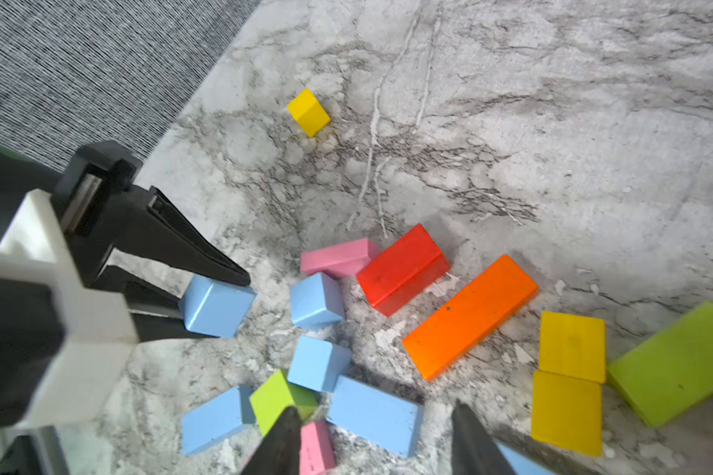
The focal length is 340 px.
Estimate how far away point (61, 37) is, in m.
0.485
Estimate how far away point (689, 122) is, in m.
0.229
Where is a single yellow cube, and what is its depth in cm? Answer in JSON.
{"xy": [308, 112], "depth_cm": 37.0}
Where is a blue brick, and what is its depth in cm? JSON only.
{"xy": [376, 415], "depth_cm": 22.1}
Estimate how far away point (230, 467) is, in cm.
26.7
